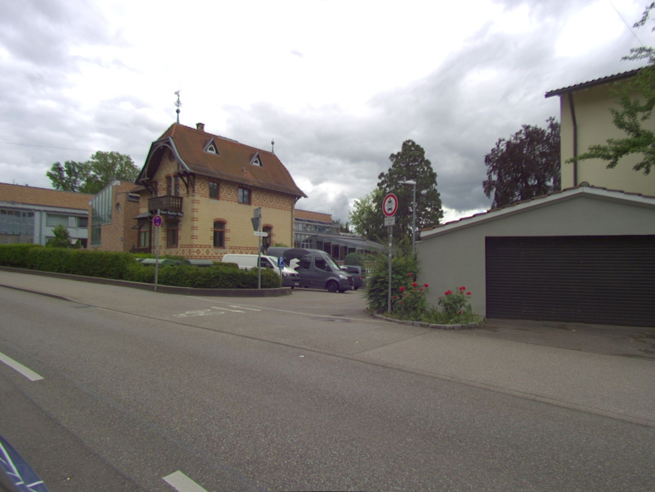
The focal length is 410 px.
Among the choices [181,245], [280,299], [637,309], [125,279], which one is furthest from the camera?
[181,245]

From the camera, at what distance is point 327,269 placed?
24645mm

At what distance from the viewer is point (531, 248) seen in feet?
33.3

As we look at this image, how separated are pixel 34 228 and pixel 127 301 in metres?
52.1

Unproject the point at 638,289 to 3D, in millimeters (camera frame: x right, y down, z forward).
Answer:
(7051, 962, 9314)

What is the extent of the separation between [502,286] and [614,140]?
389 inches

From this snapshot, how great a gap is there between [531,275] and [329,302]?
557 centimetres

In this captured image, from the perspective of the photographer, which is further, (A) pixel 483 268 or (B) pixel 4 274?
(B) pixel 4 274

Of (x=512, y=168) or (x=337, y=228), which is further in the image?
(x=337, y=228)

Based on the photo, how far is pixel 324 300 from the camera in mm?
13009

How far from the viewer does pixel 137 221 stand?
33.5m

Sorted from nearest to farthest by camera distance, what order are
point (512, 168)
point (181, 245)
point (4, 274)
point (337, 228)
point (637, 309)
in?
point (637, 309) < point (4, 274) < point (181, 245) < point (512, 168) < point (337, 228)

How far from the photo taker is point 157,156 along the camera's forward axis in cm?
3203

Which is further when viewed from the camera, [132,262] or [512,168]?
[512,168]

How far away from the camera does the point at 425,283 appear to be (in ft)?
31.1

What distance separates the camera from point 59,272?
19.6 metres

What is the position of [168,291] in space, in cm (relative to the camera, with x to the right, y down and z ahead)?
(-520, 145, 1329)

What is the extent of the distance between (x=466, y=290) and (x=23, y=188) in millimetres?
64383

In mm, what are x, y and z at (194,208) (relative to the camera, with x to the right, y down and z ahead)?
(-9535, -2568, 29185)

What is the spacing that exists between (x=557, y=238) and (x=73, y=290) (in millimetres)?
14052

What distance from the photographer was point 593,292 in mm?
9607

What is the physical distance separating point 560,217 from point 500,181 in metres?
42.4

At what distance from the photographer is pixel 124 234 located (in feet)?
125
